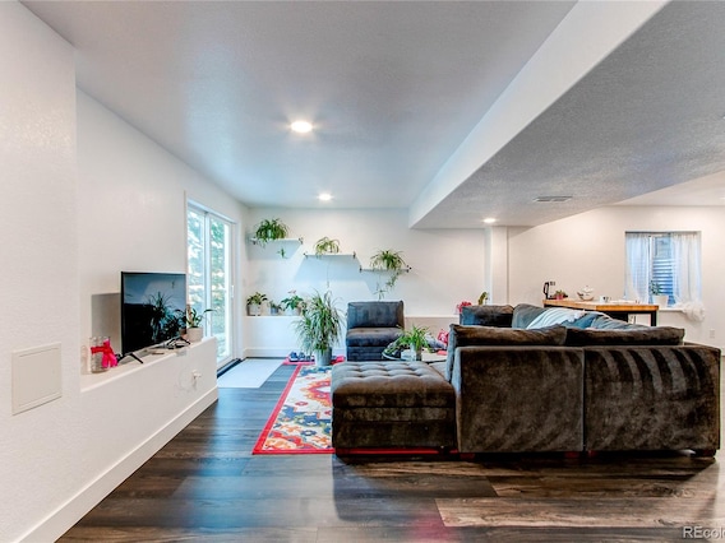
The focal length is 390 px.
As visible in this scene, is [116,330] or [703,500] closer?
[703,500]

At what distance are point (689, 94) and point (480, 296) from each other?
4.69 metres

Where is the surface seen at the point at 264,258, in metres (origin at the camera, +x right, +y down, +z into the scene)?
(-1.60, -0.22, 6.37)

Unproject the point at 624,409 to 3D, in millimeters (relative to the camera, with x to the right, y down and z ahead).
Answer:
(1770, 936, 2659)

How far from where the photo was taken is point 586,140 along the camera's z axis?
7.65ft

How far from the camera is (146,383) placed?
8.45 feet

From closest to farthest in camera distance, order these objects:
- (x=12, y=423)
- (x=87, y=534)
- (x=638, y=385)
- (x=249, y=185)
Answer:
(x=12, y=423)
(x=87, y=534)
(x=638, y=385)
(x=249, y=185)

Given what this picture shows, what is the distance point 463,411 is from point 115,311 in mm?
2465

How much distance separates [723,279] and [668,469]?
5312 millimetres

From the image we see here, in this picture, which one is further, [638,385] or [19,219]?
[638,385]

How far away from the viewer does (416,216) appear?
5.56 metres

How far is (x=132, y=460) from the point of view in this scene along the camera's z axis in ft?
7.91

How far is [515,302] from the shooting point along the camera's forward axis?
6182 mm

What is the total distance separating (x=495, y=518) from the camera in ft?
6.60

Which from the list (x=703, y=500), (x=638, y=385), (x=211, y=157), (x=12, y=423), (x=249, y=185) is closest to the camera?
(x=12, y=423)

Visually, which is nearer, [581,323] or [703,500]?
[703,500]

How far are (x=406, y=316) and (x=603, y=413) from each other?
12.4 feet

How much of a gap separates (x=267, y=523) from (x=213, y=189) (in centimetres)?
375

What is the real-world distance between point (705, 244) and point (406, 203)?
189 inches

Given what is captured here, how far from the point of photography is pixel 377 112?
2.59m

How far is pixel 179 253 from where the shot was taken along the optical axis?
3.64 metres

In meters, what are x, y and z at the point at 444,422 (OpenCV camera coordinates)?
(0.56, 1.04, 2.68)

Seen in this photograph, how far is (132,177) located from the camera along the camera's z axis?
9.53 feet
